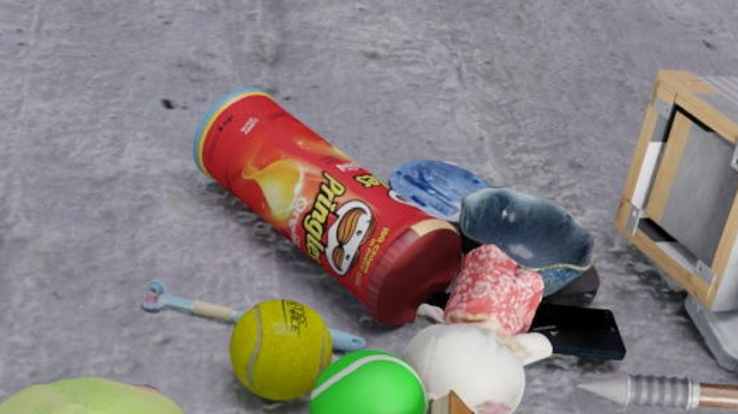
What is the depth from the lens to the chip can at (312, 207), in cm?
97.3
